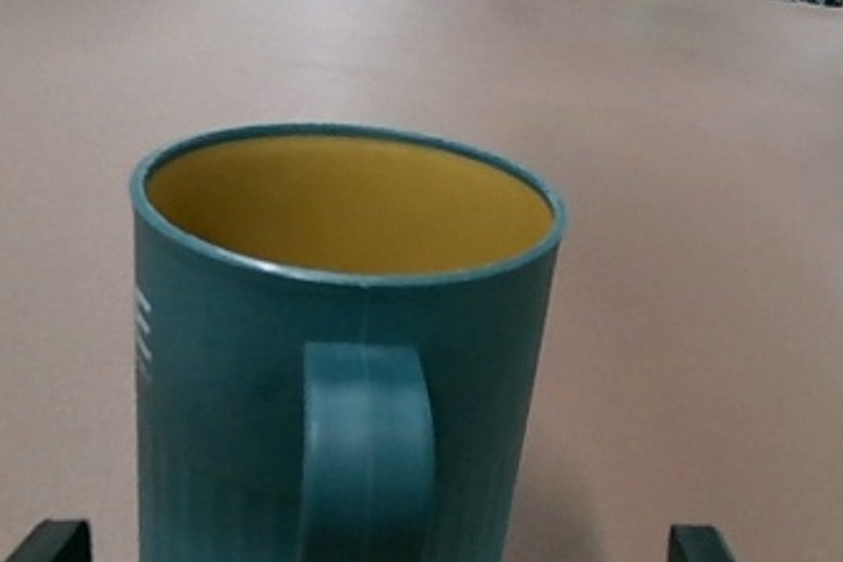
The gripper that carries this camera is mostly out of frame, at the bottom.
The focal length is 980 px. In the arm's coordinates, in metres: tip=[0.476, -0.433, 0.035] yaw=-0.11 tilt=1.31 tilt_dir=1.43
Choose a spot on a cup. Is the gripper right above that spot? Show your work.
Cup: at (343, 413)
Spot straight below the gripper: (384, 541)
Offset right in the image ≈ -0.007 m
Offset up in the image ≈ -0.016 m (measured parallel to the ground, though from here the point appears above the landing spot)
Image right, in the arm's axes = (cos(yaw), sin(yaw)) = (cos(-0.11), sin(-0.11)) = (0.994, -0.110)
Image up, in the arm's axes = (-sin(yaw), cos(yaw)) = (0.110, 0.994)
Move = offset right · image right + offset up · image up = -0.007 · (0.994, -0.110) + (-0.016) · (0.110, 0.994) = (-0.009, -0.015) m
Target = tip + move = (0.476, -0.433) + (-0.009, -0.015) = (0.467, -0.448) m
Length of the move = √((-0.009)² + (-0.015)²) = 0.017 m
Lined up (within 0.02 m)? 0.017 < 0.02, so yes
